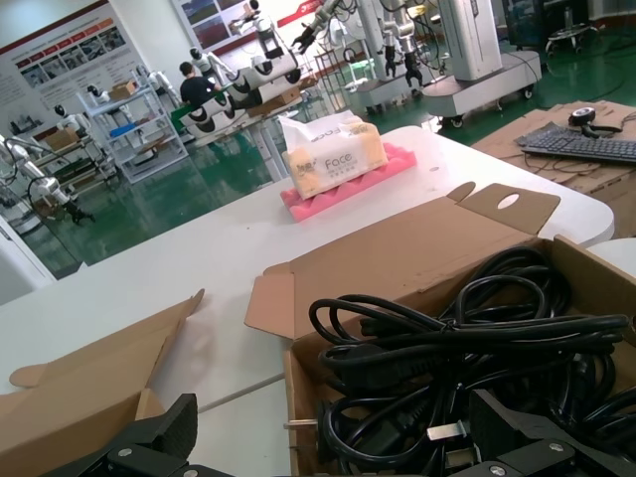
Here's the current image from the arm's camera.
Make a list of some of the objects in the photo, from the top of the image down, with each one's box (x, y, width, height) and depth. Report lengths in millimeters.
1. wall poster: [0, 0, 142, 137], 5091 mm
2. grey metal shelf: [78, 72, 110, 112], 4997 mm
3. brown cardboard box: [109, 80, 28, 22], 4663 mm
4. brown cardboard box: [247, 87, 53, 30], 1785 mm
5. tissue pack: [280, 111, 108, 89], 615 mm
6. brown cardboard box: [45, 127, 35, 24], 4971 mm
7. black keyboard: [522, 128, 114, 37], 1251 mm
8. grey metal shelf: [35, 136, 79, 60], 5156 mm
9. pink foam tray: [280, 143, 137, 79], 652 mm
10. brown cardboard box: [245, 185, 391, 290], 391 mm
11. black power cable: [309, 246, 327, 230], 242 mm
12. brown cardboard box: [0, 290, 204, 187], 401 mm

